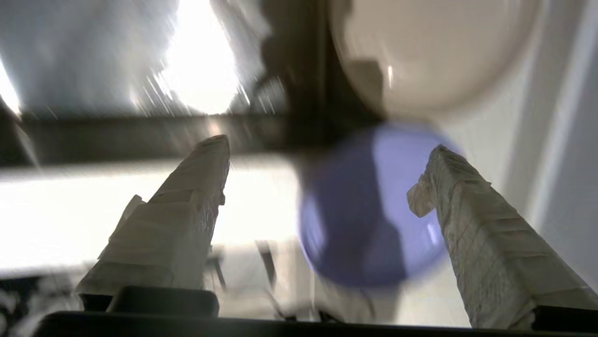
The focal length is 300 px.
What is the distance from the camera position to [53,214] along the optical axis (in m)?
0.273

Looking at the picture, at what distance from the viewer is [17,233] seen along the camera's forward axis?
27.2cm

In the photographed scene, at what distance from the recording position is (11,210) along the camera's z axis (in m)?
0.265

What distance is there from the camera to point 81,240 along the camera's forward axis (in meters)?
0.287

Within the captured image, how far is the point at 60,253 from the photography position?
0.941 feet

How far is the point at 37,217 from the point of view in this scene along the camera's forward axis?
0.889ft

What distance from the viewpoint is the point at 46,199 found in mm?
267

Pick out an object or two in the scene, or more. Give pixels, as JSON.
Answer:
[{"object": "cream plate", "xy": [430, 51]}, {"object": "lavender plate", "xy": [373, 206]}]
